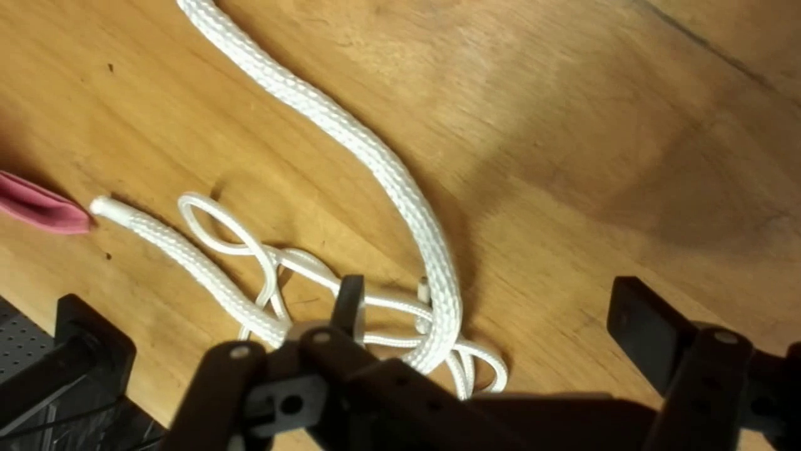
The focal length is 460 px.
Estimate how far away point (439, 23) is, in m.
0.186
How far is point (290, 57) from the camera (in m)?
0.218
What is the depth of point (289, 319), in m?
0.290
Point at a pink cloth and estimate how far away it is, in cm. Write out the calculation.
Pixel: (32, 204)
Edge pixels: (33, 225), (48, 191)
Size in the image = √((48 − 33)² + (225 − 191)²) = 37 px
Actual size ≈ 2.6 cm
Depth = focal length × actual size ÷ size in the image = 460 × 2.6 ÷ 37 = 32.3 cm
